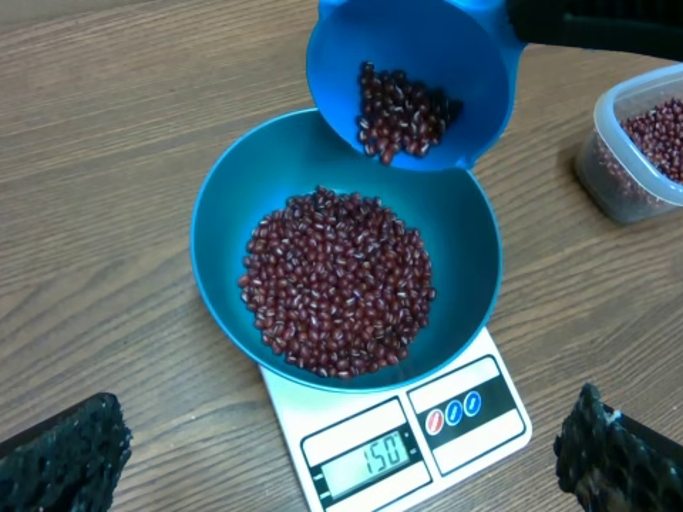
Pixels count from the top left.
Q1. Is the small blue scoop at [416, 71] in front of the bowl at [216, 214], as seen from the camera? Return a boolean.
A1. True

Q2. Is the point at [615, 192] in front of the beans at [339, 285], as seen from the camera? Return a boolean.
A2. False

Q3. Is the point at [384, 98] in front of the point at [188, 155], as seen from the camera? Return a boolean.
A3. True

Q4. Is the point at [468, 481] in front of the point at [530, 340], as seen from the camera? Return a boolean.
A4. True

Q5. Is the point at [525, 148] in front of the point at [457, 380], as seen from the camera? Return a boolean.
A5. False

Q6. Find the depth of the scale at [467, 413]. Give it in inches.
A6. ~11.7 in

